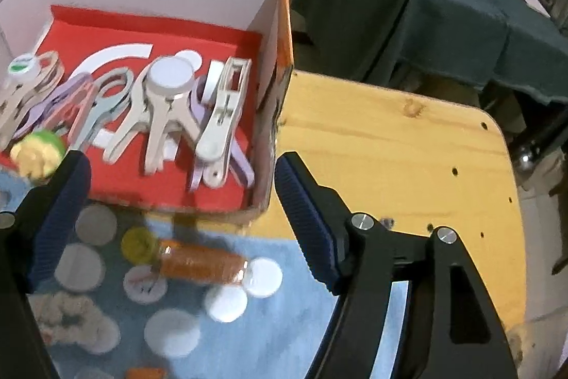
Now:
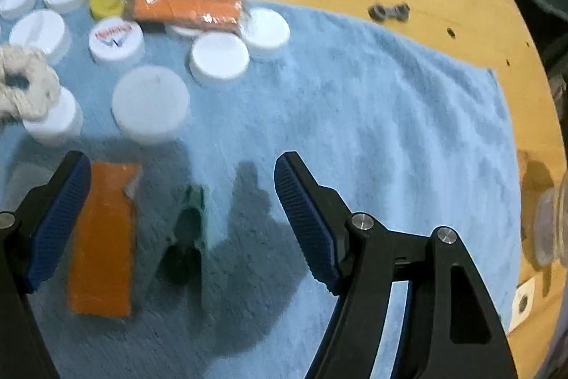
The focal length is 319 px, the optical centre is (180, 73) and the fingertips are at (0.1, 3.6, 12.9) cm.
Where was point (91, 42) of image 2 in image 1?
[125, 285]
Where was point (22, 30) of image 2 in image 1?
[65, 262]
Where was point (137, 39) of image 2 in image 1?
[163, 289]
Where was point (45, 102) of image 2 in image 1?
[95, 335]
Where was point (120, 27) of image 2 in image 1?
[148, 275]
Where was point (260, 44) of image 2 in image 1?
[257, 293]
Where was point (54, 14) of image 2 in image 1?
[91, 252]
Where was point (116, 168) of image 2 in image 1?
[148, 372]
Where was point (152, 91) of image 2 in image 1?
[174, 328]
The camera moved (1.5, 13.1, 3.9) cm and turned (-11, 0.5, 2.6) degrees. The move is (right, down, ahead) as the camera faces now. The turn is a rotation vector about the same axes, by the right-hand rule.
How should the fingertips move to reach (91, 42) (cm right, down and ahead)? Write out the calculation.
Match in image 1: (125, 285)
Lens distortion: too large to triangulate
Depth ≈ 17.3 cm
Right of the camera ≈ -5.0 cm
Down from the camera ≈ -1.8 cm
From the fingertips = (right, down, depth) - fingertips = (-5.0, -1.8, 17.3) - (0.1, 3.6, 12.9) = (-5.1, -5.4, 4.4) cm
Is that point where the fingertips would close? no
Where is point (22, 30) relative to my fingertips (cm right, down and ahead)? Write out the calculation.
Match in image 1: (65, 262)
Lens distortion: too large to triangulate
Depth ≈ 18.0 cm
Right of the camera ≈ -9.8 cm
Down from the camera ≈ -2.7 cm
From the fingertips = (right, down, depth) - fingertips = (-9.8, -2.7, 18.0) - (0.1, 3.6, 12.9) = (-9.9, -6.3, 5.1) cm
Is that point where the fingertips would close? no
